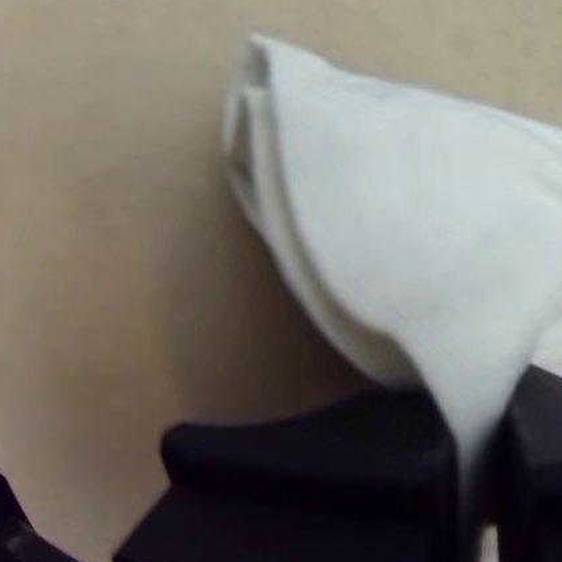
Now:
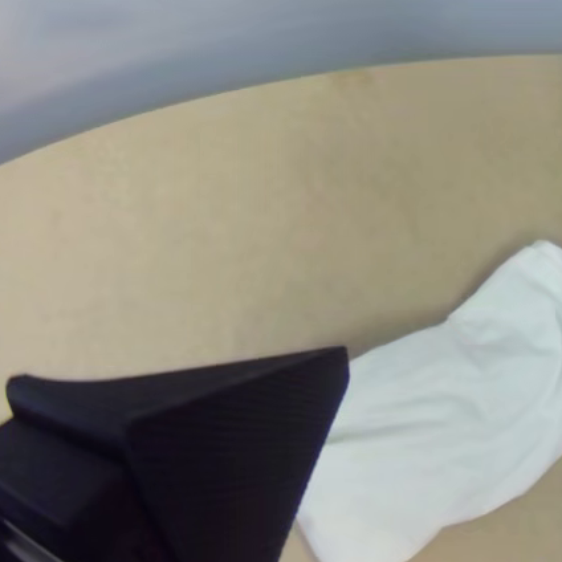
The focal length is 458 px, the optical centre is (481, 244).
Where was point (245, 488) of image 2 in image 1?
on the gripper
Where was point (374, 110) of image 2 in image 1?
out of view
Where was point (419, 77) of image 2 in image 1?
out of view
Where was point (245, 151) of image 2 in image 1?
out of view
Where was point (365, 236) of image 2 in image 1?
out of view
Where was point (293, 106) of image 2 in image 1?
out of view
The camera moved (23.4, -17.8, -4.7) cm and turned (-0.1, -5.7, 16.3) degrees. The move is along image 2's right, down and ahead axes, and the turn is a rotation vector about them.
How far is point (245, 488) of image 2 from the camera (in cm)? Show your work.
In image 1: it moves with the camera, so can't triangulate
Depth by eye ~ 6.1 cm
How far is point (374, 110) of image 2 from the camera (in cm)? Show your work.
In image 1: out of view, so can't triangulate
Depth by eye ~ 40.2 cm
